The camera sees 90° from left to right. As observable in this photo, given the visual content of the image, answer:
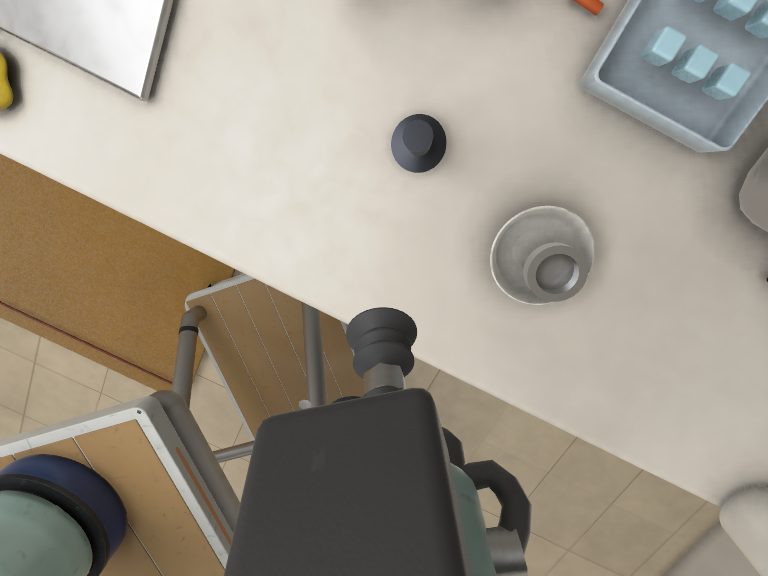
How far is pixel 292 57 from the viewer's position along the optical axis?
38.0cm

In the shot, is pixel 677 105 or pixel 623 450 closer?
pixel 677 105

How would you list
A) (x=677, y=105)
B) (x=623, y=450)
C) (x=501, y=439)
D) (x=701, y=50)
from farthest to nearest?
(x=501, y=439) > (x=623, y=450) > (x=677, y=105) > (x=701, y=50)

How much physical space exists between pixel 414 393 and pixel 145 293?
1670 millimetres

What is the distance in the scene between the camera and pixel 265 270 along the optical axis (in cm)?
44.9

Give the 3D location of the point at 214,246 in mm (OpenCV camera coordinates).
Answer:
(-197, -48, 446)

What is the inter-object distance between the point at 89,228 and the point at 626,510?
93.02 inches

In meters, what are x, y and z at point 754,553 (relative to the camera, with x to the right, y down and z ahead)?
(0.417, 0.299, 0.432)

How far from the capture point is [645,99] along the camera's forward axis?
0.36 meters

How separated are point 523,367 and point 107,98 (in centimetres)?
54.7

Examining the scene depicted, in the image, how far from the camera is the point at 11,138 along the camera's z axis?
0.43 metres

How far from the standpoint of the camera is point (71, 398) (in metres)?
1.67

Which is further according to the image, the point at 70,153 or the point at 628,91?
the point at 70,153

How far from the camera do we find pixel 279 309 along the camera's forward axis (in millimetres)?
1289

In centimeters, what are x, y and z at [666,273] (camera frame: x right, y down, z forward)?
(30.0, -1.5, 40.8)

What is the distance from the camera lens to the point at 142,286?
1.46 metres

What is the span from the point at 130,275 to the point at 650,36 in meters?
1.63

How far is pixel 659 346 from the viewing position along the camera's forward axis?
1.419ft

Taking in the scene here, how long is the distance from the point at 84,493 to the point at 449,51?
619 millimetres

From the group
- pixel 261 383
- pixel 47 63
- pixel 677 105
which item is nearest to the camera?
pixel 677 105

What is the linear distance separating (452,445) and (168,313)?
162.3 cm

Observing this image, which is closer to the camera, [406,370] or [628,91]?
[406,370]

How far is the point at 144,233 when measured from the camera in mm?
1391
